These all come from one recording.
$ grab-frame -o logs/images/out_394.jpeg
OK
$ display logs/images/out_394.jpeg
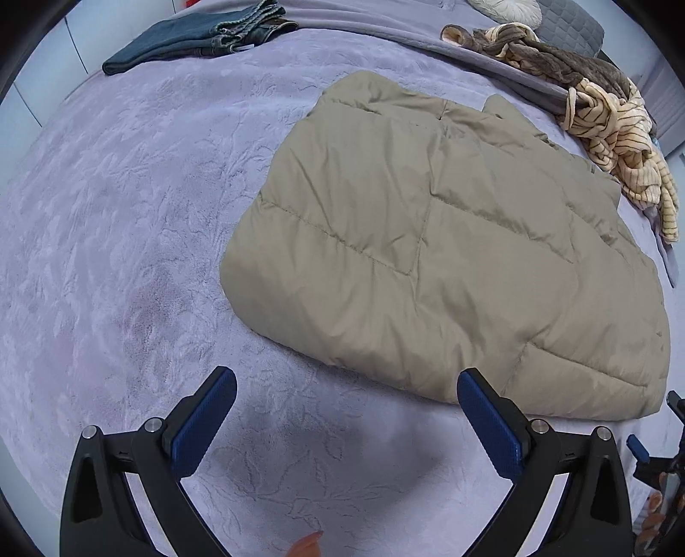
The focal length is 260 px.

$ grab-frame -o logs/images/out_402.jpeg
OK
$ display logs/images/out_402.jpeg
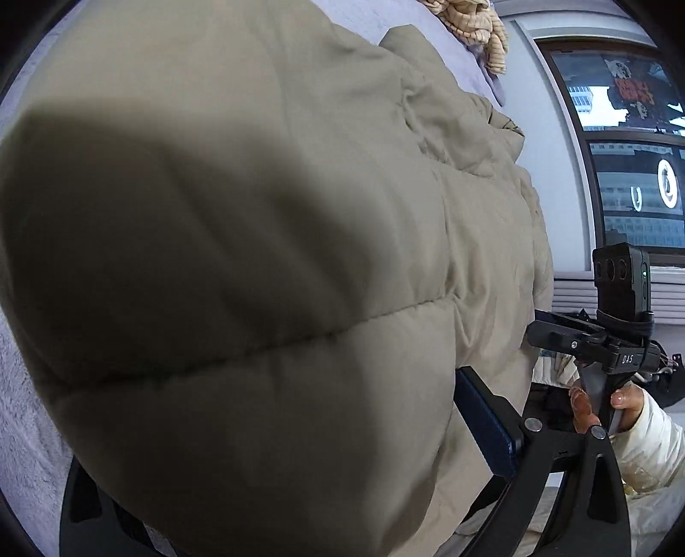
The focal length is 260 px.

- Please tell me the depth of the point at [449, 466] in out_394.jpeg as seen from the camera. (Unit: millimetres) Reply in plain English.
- Somewhere near 159 millimetres.
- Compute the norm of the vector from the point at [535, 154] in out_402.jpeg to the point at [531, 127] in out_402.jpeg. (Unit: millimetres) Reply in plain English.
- Straight line: 123 millimetres.
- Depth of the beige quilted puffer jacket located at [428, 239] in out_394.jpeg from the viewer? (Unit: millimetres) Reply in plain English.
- 172 millimetres or so.
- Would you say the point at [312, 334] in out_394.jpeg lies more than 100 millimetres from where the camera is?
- Yes
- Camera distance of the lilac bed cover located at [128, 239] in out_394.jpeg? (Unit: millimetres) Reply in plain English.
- It's roughly 170 millimetres from the lens.
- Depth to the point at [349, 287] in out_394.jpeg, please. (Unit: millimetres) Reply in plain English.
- 159 millimetres.
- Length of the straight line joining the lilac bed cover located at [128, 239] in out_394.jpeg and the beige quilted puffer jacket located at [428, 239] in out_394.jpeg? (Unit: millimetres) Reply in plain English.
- Somewhere around 246 millimetres.
